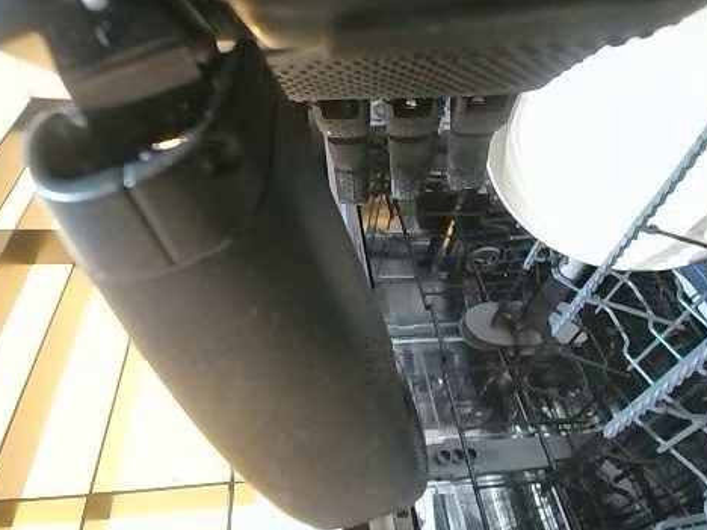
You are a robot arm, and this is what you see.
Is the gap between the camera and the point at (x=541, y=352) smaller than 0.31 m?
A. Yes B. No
B
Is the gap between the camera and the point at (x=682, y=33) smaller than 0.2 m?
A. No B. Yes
A
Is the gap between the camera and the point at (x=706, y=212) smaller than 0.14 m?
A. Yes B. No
B
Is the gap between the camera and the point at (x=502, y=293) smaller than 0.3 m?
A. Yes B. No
B
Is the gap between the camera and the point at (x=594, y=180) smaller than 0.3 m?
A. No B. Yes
A
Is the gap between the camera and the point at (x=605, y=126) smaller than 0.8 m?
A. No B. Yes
B
